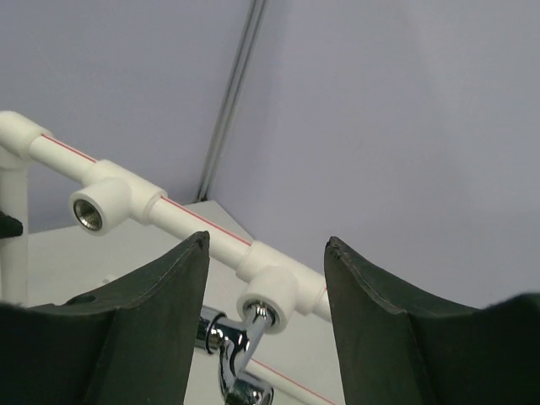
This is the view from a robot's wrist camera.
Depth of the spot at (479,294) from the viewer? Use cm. 56.7
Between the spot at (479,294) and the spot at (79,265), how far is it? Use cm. 75.1
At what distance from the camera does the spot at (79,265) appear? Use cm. 65.6
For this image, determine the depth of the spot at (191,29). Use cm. 72.3
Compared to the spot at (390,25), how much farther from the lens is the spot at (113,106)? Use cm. 11.0
